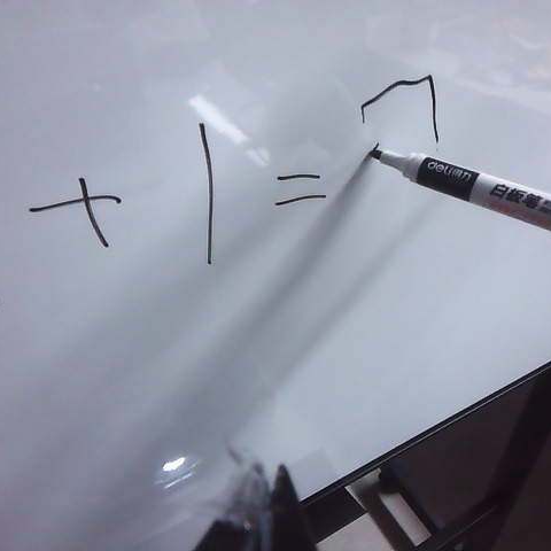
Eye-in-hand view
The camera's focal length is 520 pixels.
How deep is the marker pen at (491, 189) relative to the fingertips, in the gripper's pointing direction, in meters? 0.164 meters
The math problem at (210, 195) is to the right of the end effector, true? no
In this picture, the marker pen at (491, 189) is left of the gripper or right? right
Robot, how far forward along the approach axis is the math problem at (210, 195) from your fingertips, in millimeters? 160 millimeters
